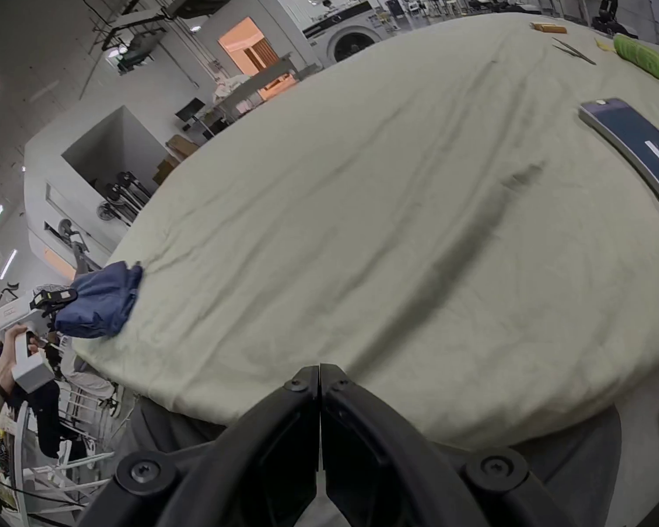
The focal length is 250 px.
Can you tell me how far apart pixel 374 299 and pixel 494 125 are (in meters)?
0.188

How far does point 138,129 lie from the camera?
393.1 cm

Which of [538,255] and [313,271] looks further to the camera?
[313,271]

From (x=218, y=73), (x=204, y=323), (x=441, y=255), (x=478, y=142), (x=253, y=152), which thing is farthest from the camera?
(x=218, y=73)

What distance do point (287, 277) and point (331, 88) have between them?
0.539 m

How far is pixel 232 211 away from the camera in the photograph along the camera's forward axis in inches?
12.98

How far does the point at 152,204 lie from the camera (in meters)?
0.929

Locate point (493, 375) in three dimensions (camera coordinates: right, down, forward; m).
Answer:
(0.075, 0.051, 0.091)

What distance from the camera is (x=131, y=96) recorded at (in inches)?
138.35

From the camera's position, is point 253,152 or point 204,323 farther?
point 253,152

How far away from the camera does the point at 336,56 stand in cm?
155.0

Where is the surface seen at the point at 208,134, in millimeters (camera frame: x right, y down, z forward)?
(-2993, -3219, 5161)

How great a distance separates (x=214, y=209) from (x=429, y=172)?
0.335 metres

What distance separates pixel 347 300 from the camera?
156 mm

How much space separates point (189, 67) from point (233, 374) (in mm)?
7579

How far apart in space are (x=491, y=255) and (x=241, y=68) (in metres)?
7.801

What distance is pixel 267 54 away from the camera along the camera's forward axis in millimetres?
5108

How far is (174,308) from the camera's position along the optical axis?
0.265 metres

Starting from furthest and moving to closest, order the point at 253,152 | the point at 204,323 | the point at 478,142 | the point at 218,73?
the point at 218,73, the point at 253,152, the point at 204,323, the point at 478,142

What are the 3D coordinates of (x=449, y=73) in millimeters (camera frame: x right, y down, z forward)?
(179, -279, 269)

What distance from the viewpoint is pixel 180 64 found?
169.31 inches

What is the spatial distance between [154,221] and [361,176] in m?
0.716
